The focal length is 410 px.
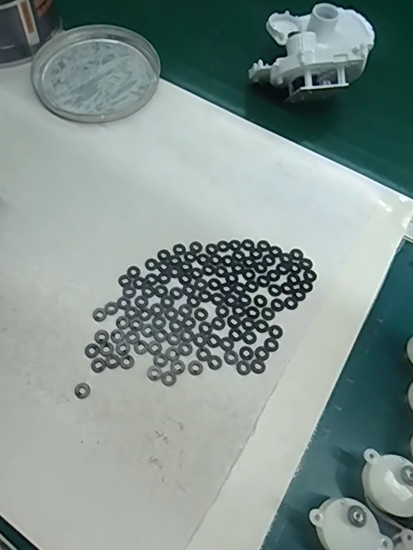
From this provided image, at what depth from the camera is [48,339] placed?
0.978 ft

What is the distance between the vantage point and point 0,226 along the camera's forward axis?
33.1 centimetres

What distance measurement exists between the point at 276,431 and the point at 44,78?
394mm

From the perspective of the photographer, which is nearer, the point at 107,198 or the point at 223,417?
the point at 223,417

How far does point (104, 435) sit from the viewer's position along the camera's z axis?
0.274 metres

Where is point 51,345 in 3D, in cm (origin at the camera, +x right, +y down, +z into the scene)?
(-11.6, 5.2, 29.6)

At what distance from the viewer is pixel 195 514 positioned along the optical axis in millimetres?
264

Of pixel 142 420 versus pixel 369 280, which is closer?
pixel 142 420

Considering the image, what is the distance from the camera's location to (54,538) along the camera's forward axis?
0.814 feet

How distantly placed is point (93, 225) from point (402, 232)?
10.34 inches

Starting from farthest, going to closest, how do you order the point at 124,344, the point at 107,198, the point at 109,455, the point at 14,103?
the point at 14,103 > the point at 107,198 > the point at 124,344 > the point at 109,455

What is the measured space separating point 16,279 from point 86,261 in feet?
0.189

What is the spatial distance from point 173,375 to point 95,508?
3.81 inches

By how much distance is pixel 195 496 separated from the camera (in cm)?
26.7

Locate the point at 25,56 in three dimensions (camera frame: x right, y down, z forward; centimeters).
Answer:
(-19.1, -23.1, 40.5)

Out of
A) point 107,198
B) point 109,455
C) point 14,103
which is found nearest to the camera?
point 109,455

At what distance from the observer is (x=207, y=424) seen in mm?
288

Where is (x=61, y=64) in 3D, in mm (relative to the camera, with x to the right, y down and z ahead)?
(-157, -227, 419)

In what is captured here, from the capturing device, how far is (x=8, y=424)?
268 millimetres

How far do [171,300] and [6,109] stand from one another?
0.256m

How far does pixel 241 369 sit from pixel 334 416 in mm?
70

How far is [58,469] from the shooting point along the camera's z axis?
0.262 metres
